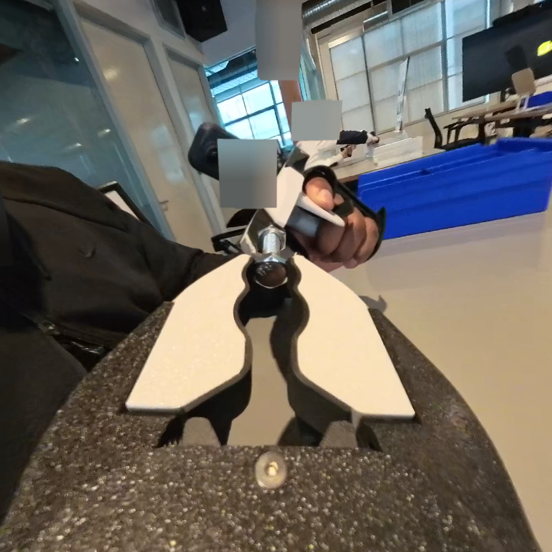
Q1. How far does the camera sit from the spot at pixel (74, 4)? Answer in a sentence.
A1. It's roughly 79.3 inches from the lens.

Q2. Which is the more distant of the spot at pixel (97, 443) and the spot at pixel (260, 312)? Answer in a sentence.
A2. My answer is the spot at pixel (260, 312).

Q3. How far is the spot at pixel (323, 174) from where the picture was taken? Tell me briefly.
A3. Somewhere near 8.3 inches.

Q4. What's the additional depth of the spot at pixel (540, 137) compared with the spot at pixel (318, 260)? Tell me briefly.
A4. Approximately 124.6 inches.

